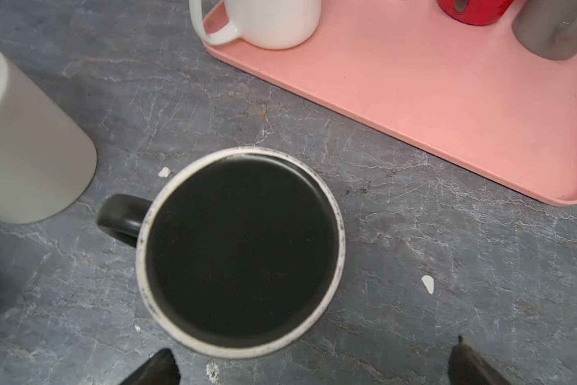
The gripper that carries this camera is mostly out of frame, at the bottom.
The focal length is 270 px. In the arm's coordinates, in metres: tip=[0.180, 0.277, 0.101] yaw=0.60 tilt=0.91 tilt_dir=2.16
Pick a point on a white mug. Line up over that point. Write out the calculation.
White mug: pixel (271, 3)
Where the gripper would land: (307, 356)
Gap right in the picture ≈ -0.032 m
Gap up in the picture ≈ 0.252 m
Picture right, in the arm's axes = (cos(yaw), sin(yaw)) = (cos(0.60), sin(0.60)) = (0.825, 0.565)
Picture up, in the arm's axes = (-sin(yaw), cos(yaw)) = (-0.565, 0.825)
Move = gap right × picture right + gap up × picture up = -0.032 × (0.825, 0.565) + 0.252 × (-0.565, 0.825) = (-0.169, 0.190) m
Goal = tip + move = (0.180, 0.277) + (-0.169, 0.190) = (0.011, 0.467) m
Distance to move = √((-0.169)² + 0.190²) = 0.254 m
Lined up to begin with (within 0.02 m)? 0.254 ≥ 0.02, so no
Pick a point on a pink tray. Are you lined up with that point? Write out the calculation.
Pink tray: pixel (443, 82)
Where the gripper would land: (307, 356)
Gap right in the picture ≈ 0.136 m
Gap up in the picture ≈ 0.228 m
Picture right, in the arm's axes = (cos(yaw), sin(yaw)) = (cos(0.60), sin(0.60)) = (0.825, 0.565)
Picture up, in the arm's axes = (-sin(yaw), cos(yaw)) = (-0.565, 0.825)
Move = gap right × picture right + gap up × picture up = 0.136 × (0.825, 0.565) + 0.228 × (-0.565, 0.825) = (-0.017, 0.265) m
Goal = tip + move = (0.180, 0.277) + (-0.017, 0.265) = (0.163, 0.542) m
Distance to move = √((-0.017)² + 0.265²) = 0.266 m
Lined up (within 0.02 m)? 0.266 ≥ 0.02, so no
